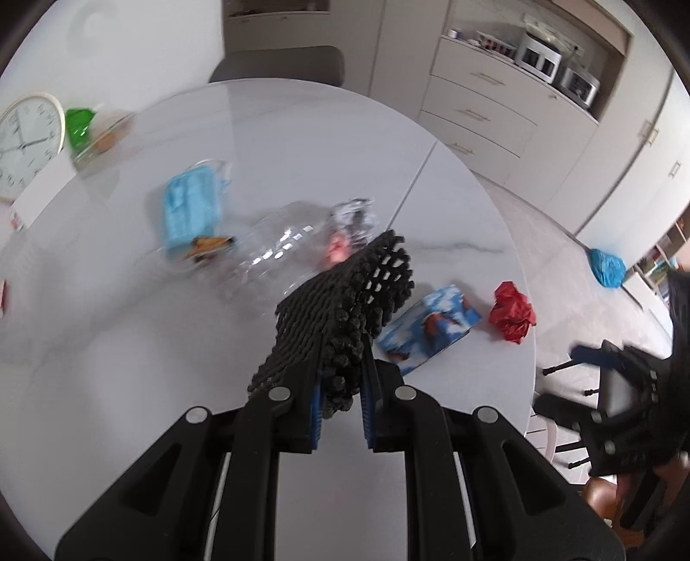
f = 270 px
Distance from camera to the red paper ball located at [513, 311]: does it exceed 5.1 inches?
yep
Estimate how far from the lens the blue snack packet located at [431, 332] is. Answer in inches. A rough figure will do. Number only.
9
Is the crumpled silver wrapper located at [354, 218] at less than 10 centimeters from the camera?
nope
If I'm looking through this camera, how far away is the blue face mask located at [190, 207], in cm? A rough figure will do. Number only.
26
